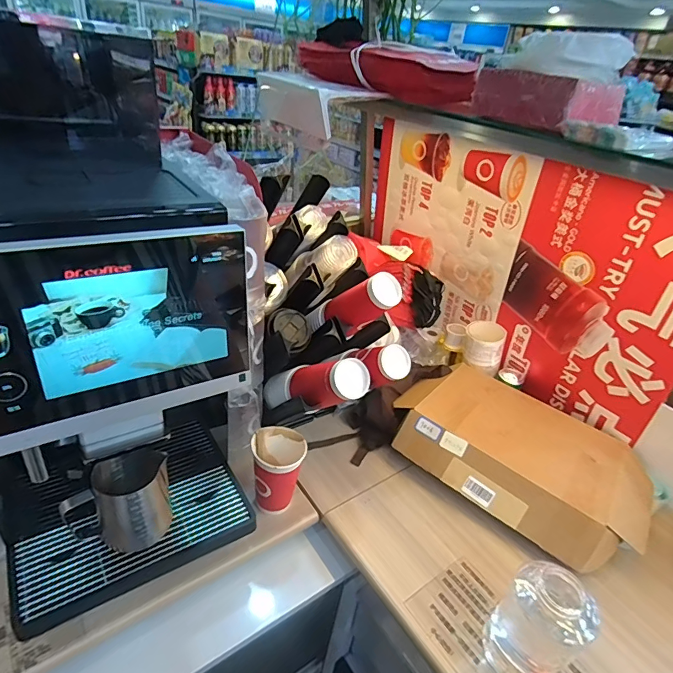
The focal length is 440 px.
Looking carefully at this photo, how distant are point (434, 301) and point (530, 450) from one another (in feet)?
1.23

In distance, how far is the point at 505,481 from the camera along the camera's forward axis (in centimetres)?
75.1

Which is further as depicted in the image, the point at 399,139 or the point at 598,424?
the point at 399,139

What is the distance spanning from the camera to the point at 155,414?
49.6cm

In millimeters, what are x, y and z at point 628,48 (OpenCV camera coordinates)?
(355, -351, 534)

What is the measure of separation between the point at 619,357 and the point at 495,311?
0.27m

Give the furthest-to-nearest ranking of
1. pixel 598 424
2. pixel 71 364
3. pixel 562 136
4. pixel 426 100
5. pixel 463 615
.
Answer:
pixel 598 424
pixel 426 100
pixel 463 615
pixel 562 136
pixel 71 364

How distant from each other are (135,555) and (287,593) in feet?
0.84

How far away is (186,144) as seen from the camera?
82.5cm

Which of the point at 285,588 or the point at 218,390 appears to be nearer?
the point at 218,390

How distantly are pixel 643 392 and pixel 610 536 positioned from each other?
0.899 ft

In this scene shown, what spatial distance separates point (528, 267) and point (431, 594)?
2.078 feet

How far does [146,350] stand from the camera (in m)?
0.41

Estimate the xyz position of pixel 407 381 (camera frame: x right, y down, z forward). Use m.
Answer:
(0.164, 0.105, 1.019)

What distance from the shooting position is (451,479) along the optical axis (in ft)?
2.57

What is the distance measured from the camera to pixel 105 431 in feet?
1.55

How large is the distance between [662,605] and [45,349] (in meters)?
0.92

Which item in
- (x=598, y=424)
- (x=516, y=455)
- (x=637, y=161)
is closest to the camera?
(x=637, y=161)

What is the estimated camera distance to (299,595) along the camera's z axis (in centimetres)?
70.7

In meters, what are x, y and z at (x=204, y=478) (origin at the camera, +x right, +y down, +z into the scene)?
(-0.205, 0.220, 0.682)

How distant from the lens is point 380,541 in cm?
71.6

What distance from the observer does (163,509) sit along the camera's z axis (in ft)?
2.00

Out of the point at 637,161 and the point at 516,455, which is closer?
the point at 637,161
